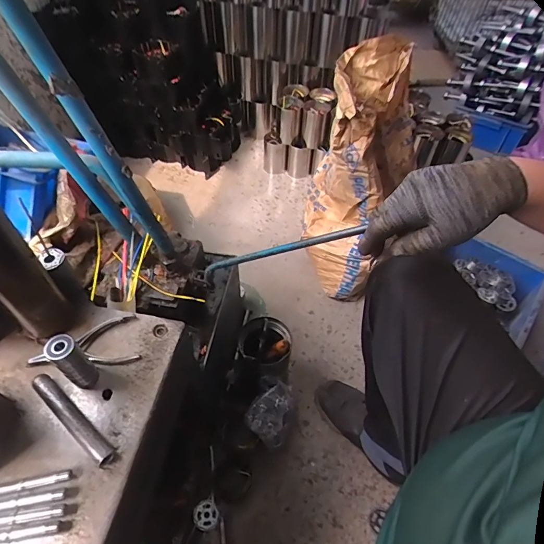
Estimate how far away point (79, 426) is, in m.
0.439
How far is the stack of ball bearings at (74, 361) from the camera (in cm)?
45.5
